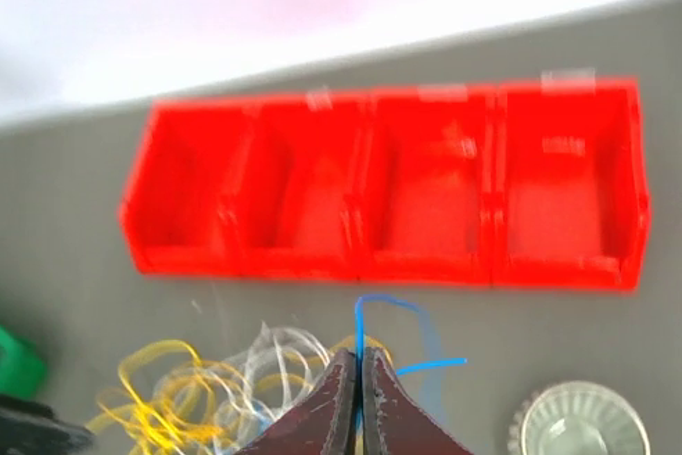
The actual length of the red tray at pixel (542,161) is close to 48.3 centimetres.
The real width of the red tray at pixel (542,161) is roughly 18.5 centimetres.
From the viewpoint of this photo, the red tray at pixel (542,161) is 54.8 centimetres away.
